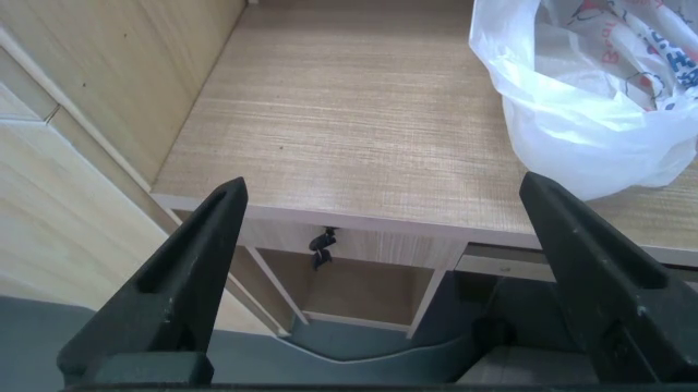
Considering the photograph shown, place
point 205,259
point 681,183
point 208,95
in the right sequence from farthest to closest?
point 208,95
point 681,183
point 205,259

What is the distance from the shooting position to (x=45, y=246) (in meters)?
0.434

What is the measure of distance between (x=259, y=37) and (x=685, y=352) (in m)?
0.457

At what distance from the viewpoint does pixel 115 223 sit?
0.348m

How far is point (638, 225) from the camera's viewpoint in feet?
0.925

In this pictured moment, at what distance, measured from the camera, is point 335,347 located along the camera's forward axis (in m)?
0.844

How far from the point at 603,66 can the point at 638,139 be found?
16.1cm

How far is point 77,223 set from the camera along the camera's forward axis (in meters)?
0.360

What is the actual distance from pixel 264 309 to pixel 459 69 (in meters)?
0.524

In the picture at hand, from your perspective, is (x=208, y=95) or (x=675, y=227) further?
(x=208, y=95)

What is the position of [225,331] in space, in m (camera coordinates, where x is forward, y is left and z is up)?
(0.878, 0.302, -0.321)

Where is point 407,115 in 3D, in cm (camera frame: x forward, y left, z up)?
(35.0, -5.9, 8.5)

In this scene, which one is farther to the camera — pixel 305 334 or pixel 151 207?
pixel 305 334

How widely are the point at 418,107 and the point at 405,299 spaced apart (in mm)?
545

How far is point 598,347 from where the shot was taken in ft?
0.281

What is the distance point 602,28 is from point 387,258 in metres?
0.337

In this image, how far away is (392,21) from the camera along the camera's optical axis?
1.414 feet

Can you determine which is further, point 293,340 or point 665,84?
point 293,340

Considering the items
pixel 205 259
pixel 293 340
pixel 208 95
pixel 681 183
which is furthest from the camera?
pixel 293 340

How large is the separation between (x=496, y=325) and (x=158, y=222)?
2.593 feet

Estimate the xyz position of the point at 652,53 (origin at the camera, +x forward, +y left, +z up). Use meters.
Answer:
(0.330, -0.288, 0.140)

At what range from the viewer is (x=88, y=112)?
9.73 inches

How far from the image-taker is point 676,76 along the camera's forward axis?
31.2 centimetres
